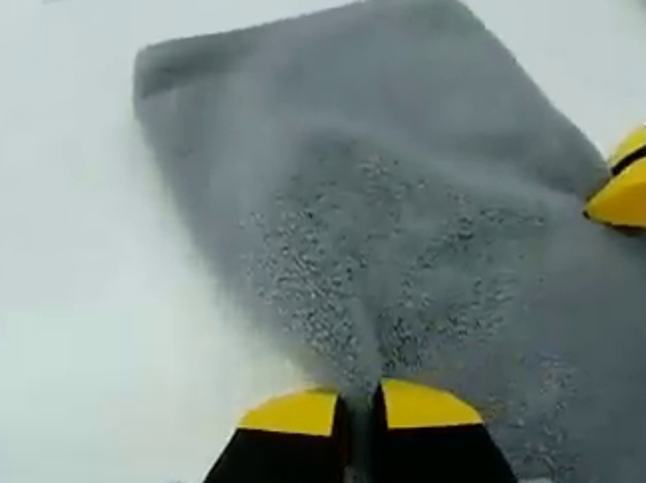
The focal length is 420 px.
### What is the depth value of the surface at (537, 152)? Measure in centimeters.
16.7 cm.

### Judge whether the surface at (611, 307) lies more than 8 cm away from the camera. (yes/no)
Yes.

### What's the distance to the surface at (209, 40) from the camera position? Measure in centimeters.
16.2 cm.

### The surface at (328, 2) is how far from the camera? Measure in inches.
9.1 in.

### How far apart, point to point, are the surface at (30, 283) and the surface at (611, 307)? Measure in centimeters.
22.1 cm.

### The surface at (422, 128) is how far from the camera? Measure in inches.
6.4 in.

